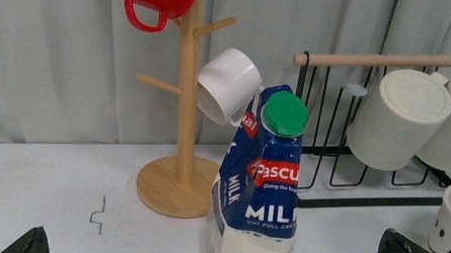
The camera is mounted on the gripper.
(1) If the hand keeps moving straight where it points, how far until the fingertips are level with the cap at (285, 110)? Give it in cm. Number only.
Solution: 18.1
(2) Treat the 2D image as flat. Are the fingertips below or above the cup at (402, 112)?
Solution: Below
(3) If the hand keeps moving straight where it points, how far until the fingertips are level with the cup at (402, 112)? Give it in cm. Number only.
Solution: 29.7
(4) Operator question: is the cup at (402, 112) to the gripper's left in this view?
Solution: No
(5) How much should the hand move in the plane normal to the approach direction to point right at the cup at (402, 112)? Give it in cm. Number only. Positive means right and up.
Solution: 23.1, -10.6
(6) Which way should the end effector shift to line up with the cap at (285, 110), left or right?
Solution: right
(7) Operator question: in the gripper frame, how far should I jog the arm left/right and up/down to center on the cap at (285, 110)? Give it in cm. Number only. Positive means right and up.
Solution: 7.2, -5.0
